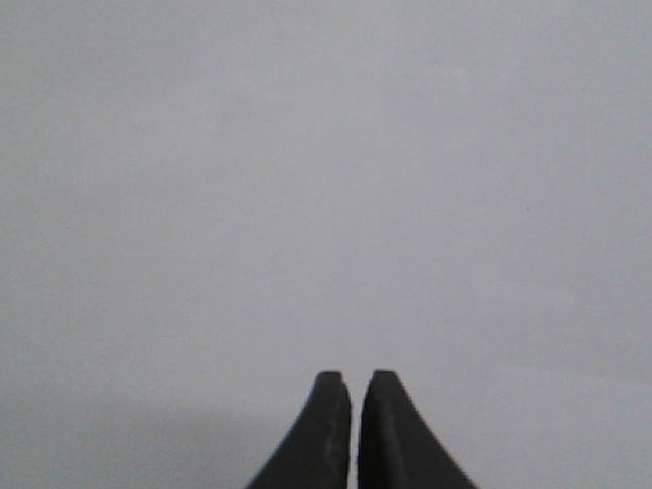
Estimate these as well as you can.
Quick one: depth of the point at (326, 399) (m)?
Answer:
about 0.100 meters
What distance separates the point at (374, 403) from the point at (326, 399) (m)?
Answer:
about 0.007 meters
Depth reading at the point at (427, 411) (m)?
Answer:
about 0.225 meters
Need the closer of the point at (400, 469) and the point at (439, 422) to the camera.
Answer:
the point at (400, 469)
